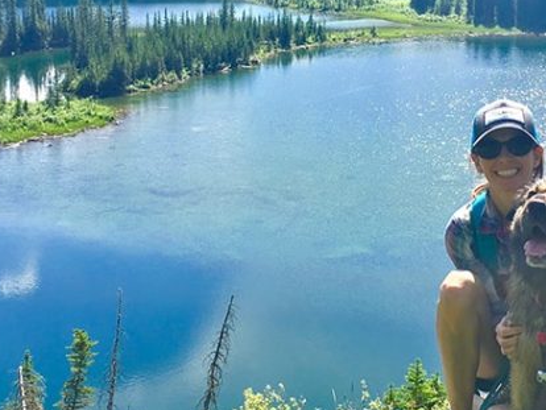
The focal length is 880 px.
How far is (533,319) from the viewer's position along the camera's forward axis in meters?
5.31

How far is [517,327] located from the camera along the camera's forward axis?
210 inches

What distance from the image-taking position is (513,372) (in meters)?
5.52

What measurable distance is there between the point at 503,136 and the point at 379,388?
29101 mm

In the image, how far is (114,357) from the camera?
1264 inches

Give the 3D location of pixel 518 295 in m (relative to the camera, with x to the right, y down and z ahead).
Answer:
(1.55, 0.57, 5.39)

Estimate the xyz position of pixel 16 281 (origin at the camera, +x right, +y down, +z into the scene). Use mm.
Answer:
(-12883, 3845, 46827)

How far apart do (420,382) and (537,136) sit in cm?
1986

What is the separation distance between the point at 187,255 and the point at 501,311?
4272cm

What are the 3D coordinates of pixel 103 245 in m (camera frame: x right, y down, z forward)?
(-9.28, 2.24, 50.53)

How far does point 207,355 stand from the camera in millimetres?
37730

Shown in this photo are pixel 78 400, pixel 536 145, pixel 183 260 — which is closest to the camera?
pixel 536 145

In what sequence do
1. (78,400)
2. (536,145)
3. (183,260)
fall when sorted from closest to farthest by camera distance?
(536,145) < (78,400) < (183,260)

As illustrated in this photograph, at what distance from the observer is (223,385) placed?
35177 millimetres

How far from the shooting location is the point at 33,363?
128 ft

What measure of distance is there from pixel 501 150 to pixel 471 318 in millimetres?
1182

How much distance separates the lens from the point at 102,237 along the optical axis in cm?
5181

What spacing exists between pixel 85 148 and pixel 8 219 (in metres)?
19.6

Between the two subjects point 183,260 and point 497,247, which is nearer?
point 497,247

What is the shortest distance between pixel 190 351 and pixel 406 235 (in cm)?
1519

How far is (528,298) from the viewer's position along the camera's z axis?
5347mm
